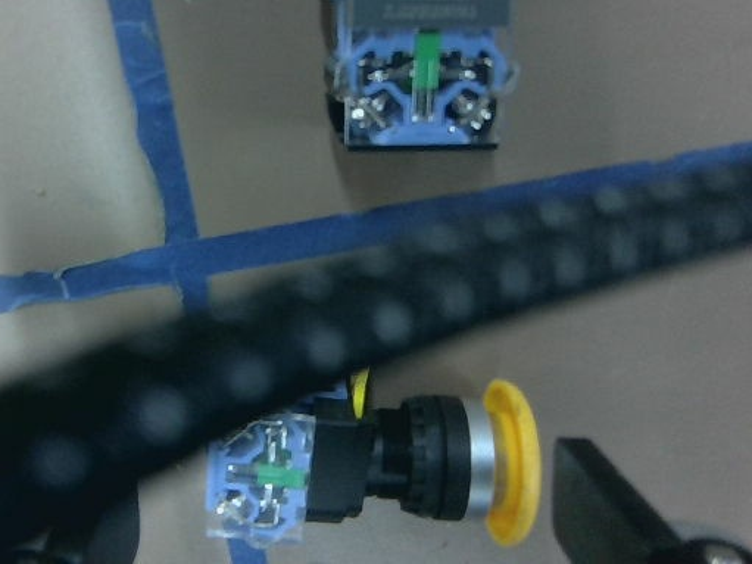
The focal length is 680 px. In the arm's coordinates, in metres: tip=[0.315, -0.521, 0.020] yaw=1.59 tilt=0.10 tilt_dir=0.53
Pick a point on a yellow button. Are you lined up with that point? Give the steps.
Yellow button: pixel (415, 483)
Where the gripper would land: (339, 458)
Error right in the picture ~ 0.019 m
Error up in the picture ~ -0.007 m
Picture right, in the arm's axes = (cos(yaw), sin(yaw)) = (cos(1.59), sin(1.59)) = (-0.019, 1.000)
Picture up, in the arm's axes = (-sin(yaw), cos(yaw)) = (-1.000, -0.019)
Move = error right * picture right + error up * picture up = 0.019 * (-0.019, 1.000) + (-0.007) * (-1.000, -0.019) = (0.007, 0.019) m
New position = tip + move = (0.315, -0.521) + (0.007, 0.019) = (0.322, -0.502) m
Distance to move = sqrt(0.007**2 + 0.019**2) = 0.02025 m
Lined up (within 0.02 m)? 0.02025 >= 0.02, so no
